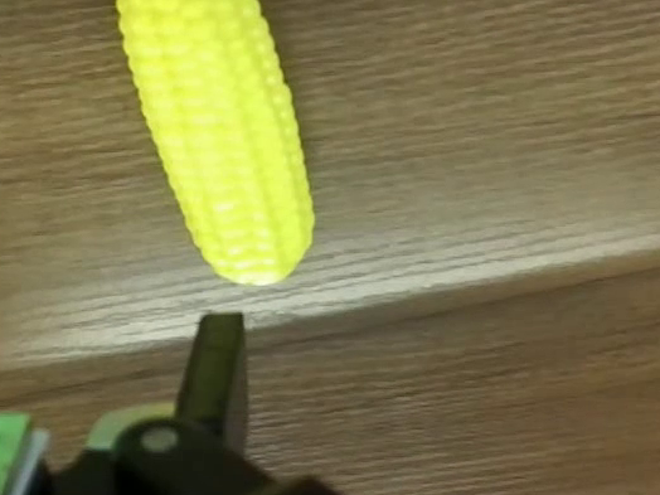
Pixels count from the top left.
Q: Camera distance of the spot at pixel [127, 178]? Tell me briefly.
A: The camera is 25 cm from the spot at pixel [127, 178].
Q: I need to know which of the spot at pixel [311, 52] and the spot at pixel [137, 451] is farther from the camera. Tell me briefly.
A: The farther one is the spot at pixel [311, 52].
Q: Now determine: the spot at pixel [546, 352] or the spot at pixel [266, 173], which is farther from the camera? Tell me briefly.
A: The more distant is the spot at pixel [546, 352].
